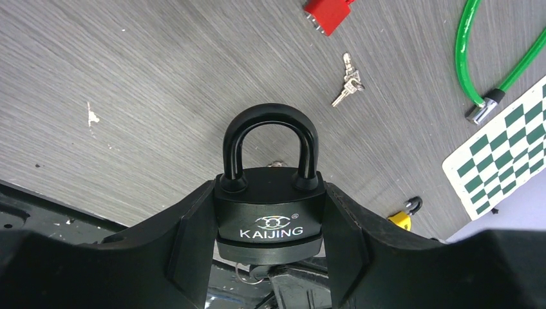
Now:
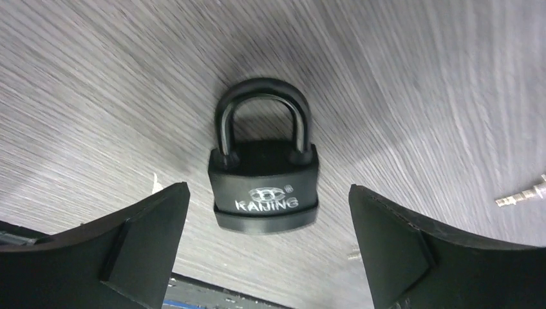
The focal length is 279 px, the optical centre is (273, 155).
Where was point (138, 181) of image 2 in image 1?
[77, 111]
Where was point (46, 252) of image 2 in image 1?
on the gripper
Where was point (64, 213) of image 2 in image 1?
[22, 153]
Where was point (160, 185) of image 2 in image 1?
[93, 114]
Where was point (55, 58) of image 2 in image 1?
[15, 13]
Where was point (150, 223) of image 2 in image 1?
on the gripper
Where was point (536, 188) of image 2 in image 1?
[345, 86]
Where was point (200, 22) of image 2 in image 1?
out of view
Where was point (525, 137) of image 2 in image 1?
[309, 46]
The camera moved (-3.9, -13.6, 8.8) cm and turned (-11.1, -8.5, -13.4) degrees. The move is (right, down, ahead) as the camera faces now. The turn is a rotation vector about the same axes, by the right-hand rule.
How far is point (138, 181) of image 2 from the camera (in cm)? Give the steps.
Match in image 1: (77, 111)
Lens distortion: small
Without the rotation = (77, 111) rotated by (11.1, 8.5, 13.4) degrees = (144, 20)
Parallax in y = 20 - 181 = -161 px
Pixels from centre = 20 - 155 = -135 px
Depth = (focal length * move down - pixels from centre * move ahead) / parallax = (279 * (-13.6) - (-135) * 8.8) / (-161) = (-3794.4 - (-1188)) / (-161) = -2606.4 / (-161) = 16.2 cm
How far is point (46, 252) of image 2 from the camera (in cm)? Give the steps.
Match in image 1: it moves with the camera, so can't triangulate
Estimated depth ≈ 5.6 cm
